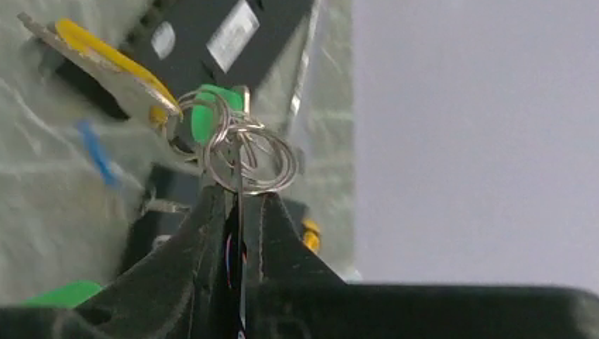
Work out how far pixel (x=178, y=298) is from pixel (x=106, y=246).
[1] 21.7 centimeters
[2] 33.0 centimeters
[2]
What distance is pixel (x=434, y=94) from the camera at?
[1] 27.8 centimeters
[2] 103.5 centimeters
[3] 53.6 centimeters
[3]
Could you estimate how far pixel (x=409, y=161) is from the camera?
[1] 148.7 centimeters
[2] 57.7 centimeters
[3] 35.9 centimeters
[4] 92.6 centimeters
[2]
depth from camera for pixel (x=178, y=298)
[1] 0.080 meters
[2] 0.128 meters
[1]
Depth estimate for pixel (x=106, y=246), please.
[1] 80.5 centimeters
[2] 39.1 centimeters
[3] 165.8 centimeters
[2]
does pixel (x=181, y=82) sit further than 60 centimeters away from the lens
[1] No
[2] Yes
[1]
